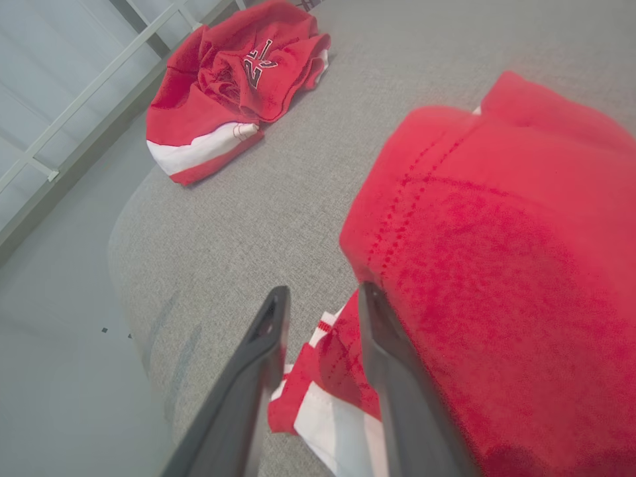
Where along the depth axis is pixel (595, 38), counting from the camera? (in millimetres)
167 millimetres.
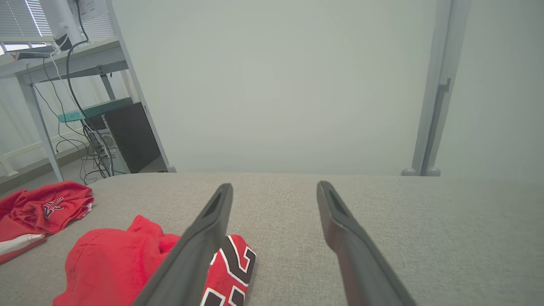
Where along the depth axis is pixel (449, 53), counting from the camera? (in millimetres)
515 millimetres.
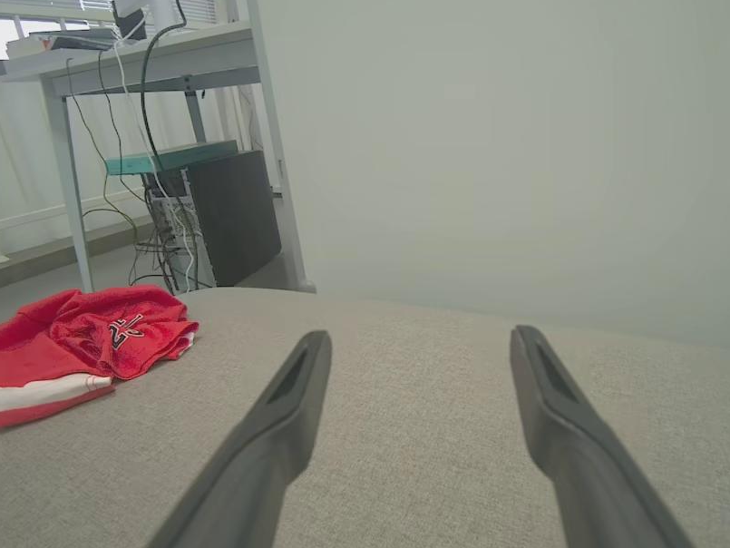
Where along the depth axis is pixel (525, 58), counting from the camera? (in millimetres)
655 millimetres.
